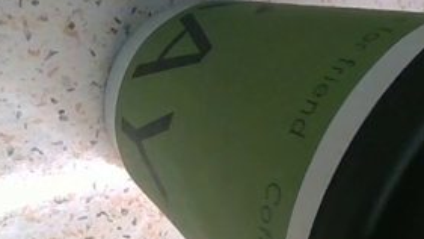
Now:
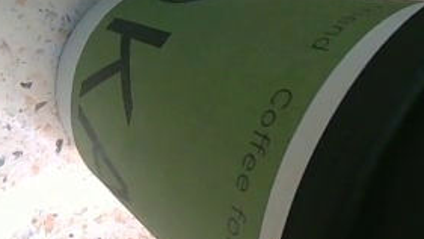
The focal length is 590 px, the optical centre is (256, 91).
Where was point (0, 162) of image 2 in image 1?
out of view
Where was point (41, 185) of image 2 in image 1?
out of view
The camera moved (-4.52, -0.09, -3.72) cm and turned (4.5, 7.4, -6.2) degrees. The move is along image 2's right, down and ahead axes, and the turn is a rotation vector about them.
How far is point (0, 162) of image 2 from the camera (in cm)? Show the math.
In image 1: out of view, so can't triangulate
Estimated depth ≈ 16.0 cm
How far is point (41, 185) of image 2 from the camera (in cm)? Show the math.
In image 1: out of view, so can't triangulate
Estimated depth ≈ 17.1 cm
